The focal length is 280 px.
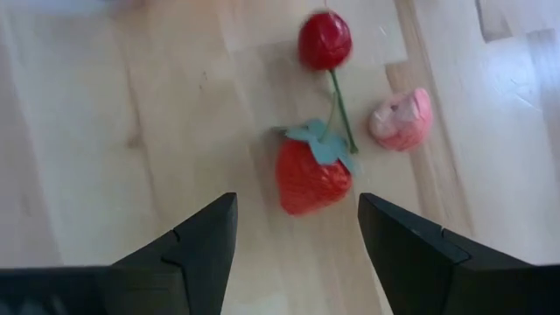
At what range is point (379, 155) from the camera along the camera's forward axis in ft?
0.46

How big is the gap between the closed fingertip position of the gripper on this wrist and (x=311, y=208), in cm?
0.9

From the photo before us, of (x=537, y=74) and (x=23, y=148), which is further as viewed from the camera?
(x=537, y=74)

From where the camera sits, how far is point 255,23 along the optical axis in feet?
0.44

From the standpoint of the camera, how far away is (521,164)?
149 millimetres

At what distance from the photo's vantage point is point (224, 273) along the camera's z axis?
0.09 metres

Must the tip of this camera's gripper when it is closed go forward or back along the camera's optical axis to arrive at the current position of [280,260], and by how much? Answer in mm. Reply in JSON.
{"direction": "forward", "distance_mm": 24}

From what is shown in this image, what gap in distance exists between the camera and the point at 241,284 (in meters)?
0.13

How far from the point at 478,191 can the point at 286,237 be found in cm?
10.2

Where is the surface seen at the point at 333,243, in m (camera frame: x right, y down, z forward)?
(0.027, 0.042, 0.137)

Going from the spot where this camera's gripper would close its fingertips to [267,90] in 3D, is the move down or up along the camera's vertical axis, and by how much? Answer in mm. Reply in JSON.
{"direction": "up", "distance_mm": 50}

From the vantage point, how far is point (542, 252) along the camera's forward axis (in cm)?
15.0

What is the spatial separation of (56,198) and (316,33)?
0.432ft

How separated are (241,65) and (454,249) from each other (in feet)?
0.36

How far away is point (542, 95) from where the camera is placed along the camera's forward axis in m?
0.15

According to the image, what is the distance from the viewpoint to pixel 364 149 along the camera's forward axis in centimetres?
13.9

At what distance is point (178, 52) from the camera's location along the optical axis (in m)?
0.13

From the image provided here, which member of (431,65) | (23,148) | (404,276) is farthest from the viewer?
(431,65)

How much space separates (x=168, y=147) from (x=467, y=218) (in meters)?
0.15

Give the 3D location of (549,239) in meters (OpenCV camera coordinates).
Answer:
(0.144, 0.044, 0.151)

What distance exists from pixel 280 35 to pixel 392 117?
0.06 metres

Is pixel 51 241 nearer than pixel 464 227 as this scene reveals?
Yes

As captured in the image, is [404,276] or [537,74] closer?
[404,276]

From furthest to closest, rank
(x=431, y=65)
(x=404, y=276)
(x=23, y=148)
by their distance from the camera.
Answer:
(x=431, y=65) > (x=23, y=148) > (x=404, y=276)

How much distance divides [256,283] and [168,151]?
73 millimetres

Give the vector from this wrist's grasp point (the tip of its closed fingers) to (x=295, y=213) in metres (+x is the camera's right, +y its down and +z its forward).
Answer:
(-0.003, 0.006, 0.015)

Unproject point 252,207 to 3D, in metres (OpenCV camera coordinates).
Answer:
(-0.012, 0.024, 0.132)
